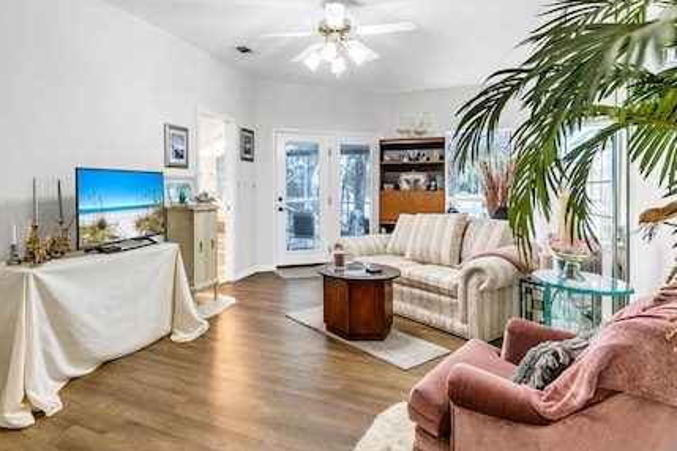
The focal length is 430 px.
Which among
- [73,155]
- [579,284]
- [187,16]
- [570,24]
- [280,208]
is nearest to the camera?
[570,24]

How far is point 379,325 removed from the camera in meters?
3.55

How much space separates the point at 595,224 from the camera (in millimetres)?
3288

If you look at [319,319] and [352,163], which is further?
[352,163]

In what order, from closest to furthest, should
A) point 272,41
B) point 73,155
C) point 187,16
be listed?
point 73,155 < point 187,16 < point 272,41

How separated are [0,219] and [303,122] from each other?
457cm

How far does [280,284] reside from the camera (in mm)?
5484

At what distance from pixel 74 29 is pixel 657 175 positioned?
384cm

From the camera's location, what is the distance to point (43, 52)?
2.84 metres

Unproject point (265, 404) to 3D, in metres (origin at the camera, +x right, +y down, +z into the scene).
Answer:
(-0.43, 1.03, 2.45)

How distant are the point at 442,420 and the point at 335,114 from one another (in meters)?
5.74

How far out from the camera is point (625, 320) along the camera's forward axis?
1.37 metres

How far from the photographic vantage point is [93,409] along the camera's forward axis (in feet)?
7.40

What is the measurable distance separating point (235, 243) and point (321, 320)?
83.4 inches

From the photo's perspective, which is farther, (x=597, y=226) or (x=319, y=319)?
(x=319, y=319)

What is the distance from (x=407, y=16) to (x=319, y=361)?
3.13 meters

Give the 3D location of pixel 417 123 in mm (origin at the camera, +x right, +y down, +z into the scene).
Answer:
(1112, -1521, 6648)

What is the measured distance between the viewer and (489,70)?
608cm

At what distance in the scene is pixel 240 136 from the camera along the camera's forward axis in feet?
18.6

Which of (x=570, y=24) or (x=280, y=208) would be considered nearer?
(x=570, y=24)

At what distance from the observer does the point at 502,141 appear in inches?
268

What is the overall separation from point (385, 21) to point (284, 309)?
2958mm

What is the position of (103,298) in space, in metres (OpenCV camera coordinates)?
(-1.65, 0.51, 2.79)
